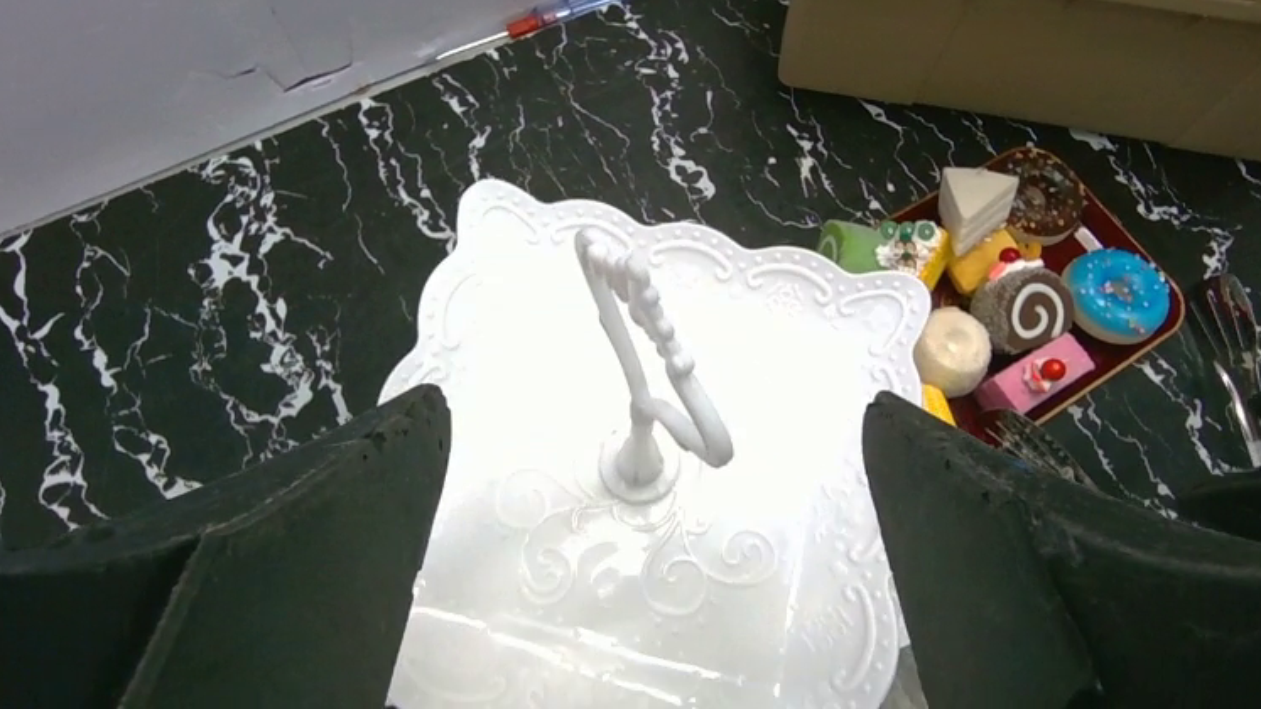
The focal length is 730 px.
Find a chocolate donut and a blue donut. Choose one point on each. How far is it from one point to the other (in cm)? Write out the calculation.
Chocolate donut: at (1044, 218), depth ≈ 50.3 cm
Blue donut: at (1118, 286), depth ≈ 48.5 cm
Difference across the image ≈ 6.3 cm
Depth difference = 50.3 - 48.5 = 1.8 cm
Distance = sqrt(difference across the image^2 + depth difference^2) = sqrt(6.3^2 + 1.8^2) = 6.6 cm
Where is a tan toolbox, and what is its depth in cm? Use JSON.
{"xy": [1172, 21], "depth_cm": 44.0}
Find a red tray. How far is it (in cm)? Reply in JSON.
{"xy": [1113, 358], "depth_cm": 49.2}
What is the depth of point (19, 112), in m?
0.466
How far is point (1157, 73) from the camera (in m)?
0.485
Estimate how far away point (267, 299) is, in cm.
49.2
